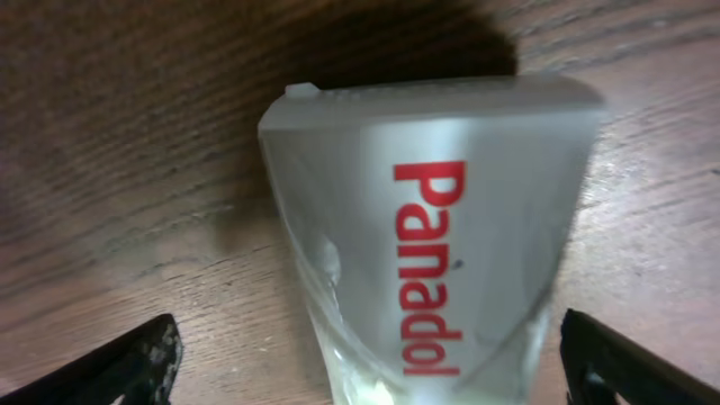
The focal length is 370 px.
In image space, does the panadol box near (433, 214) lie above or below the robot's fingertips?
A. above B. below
A.

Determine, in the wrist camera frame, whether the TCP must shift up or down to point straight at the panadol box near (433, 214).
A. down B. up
B.

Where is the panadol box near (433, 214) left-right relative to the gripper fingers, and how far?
Right by 14 mm.

